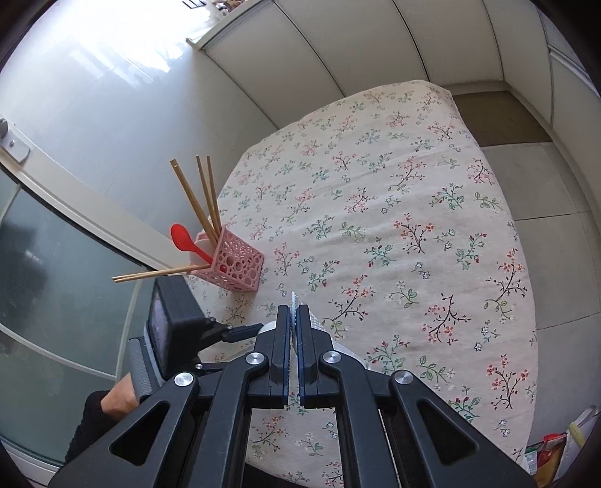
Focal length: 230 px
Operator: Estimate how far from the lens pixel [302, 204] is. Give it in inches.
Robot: 16 inches
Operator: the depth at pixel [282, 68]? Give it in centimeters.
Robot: 76 centimeters
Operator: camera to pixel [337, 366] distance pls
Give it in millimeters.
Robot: 70 millimeters
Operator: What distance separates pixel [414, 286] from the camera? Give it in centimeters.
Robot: 24 centimeters
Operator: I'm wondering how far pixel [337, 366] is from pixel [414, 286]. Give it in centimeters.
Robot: 21 centimeters
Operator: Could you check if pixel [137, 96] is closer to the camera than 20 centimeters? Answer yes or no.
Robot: No
